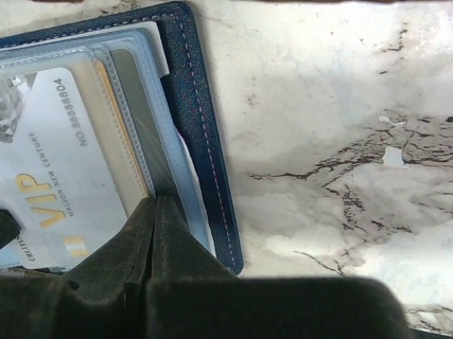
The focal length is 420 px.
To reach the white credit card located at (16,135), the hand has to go left.
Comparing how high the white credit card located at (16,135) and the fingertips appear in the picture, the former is higher.
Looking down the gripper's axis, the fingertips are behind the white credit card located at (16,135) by 1.6 cm.
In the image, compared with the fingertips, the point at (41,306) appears lower.
